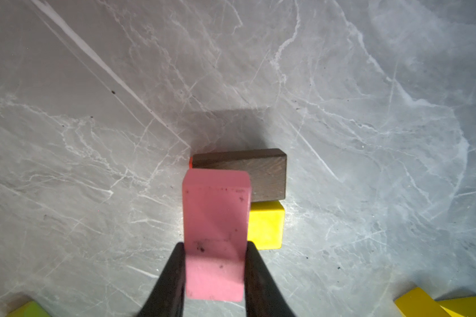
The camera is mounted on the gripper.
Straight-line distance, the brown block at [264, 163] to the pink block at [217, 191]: 0.051 meters.
